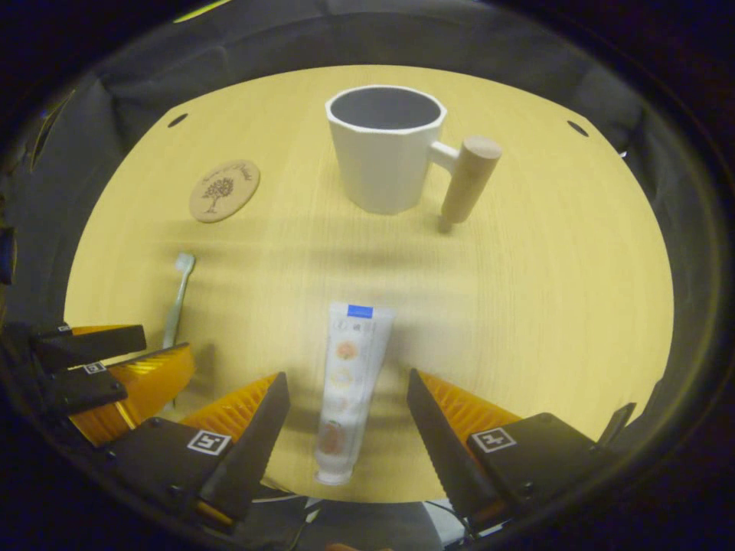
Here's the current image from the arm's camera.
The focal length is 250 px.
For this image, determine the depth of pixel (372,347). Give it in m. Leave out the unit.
0.163
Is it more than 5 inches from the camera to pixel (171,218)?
Yes.
